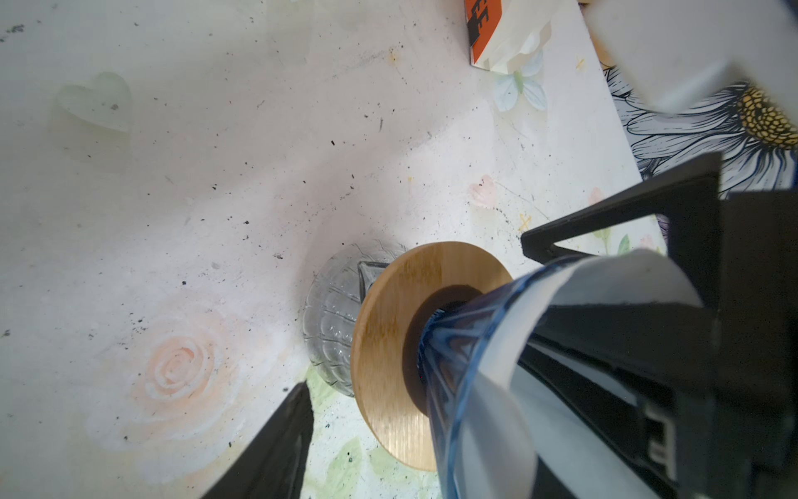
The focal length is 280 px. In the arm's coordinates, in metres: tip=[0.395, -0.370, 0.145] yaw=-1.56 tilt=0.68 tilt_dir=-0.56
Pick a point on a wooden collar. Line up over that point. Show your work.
Wooden collar: at (389, 345)
Spot straight below the gripper: (364, 377)
Offset right in the image ≈ 0.011 m
Offset up in the image ≈ 0.011 m
Image right, in the arm's axes = (cos(yaw), sin(yaw)) = (cos(-1.56), sin(-1.56)) = (0.011, -1.000)
Image up, in the arm's axes = (-sin(yaw), cos(yaw)) = (1.000, 0.011)
Move = offset right × image right + offset up × image up = 0.011 × (0.011, -1.000) + 0.011 × (1.000, 0.011) = (0.011, -0.011) m
Target = tip + move = (0.395, -0.370) + (0.011, -0.011) = (0.406, -0.381) m
Length of the move = √(0.011² + (-0.011)²) = 0.016 m
Lined up before moving (within 0.02 m)? 0.016 < 0.02, so yes
